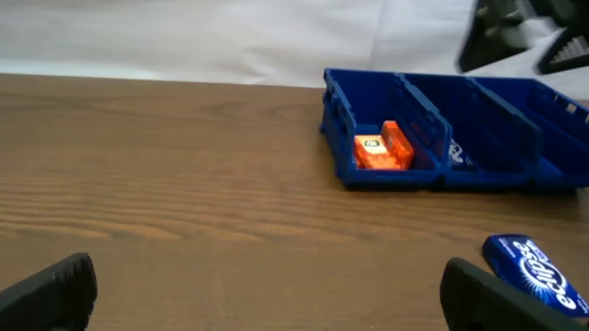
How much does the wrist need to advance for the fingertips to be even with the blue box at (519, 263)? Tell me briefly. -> Around 155 mm forward.
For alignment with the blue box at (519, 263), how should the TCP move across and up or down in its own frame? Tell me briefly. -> It's 198 mm right and 136 mm down.
